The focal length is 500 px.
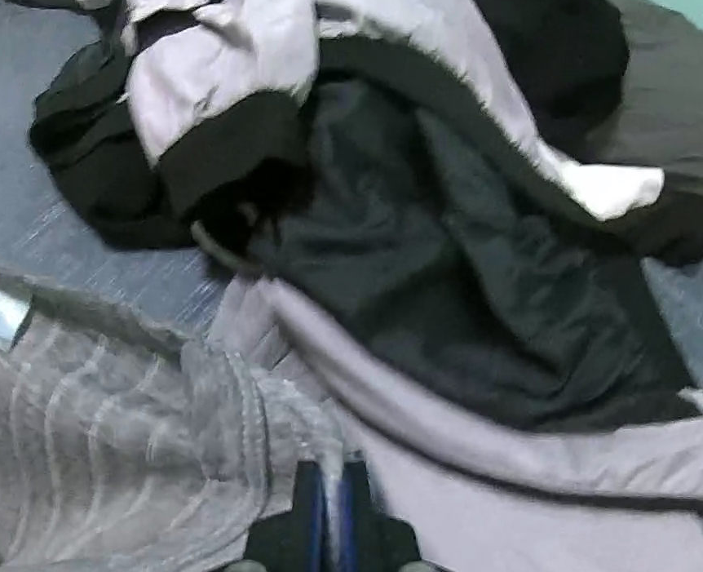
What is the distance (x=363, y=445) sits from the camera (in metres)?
0.223

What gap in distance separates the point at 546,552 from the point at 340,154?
0.681 feet

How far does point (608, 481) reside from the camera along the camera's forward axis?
0.211 m

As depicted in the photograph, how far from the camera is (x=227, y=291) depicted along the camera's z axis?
10.75 inches

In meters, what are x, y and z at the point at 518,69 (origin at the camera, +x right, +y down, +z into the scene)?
(0.124, -0.164, 0.338)

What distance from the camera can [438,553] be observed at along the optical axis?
0.190 metres

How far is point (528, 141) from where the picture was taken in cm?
30.4

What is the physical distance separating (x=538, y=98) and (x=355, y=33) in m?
0.180

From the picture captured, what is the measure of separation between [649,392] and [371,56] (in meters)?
0.232

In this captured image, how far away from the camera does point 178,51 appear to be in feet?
0.845

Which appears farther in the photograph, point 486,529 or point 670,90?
point 670,90

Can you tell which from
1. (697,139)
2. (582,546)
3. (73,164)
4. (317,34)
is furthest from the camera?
(697,139)

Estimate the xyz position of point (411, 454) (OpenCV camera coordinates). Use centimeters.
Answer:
(2.8, 7.7, 22.0)

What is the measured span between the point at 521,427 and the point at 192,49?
26.6cm

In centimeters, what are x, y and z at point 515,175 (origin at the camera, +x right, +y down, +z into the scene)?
(9.4, -6.6, 27.7)

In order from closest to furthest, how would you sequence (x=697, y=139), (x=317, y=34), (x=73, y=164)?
(x=317, y=34) < (x=73, y=164) < (x=697, y=139)

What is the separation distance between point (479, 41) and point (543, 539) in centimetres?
27.5

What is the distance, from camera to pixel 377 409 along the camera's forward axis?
21.8 centimetres

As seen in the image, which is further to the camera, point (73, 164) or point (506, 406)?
point (73, 164)

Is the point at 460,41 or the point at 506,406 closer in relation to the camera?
the point at 506,406

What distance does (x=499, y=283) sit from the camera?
9.72 inches

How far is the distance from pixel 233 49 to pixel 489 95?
0.144m

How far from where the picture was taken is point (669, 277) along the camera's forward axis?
1.180 feet
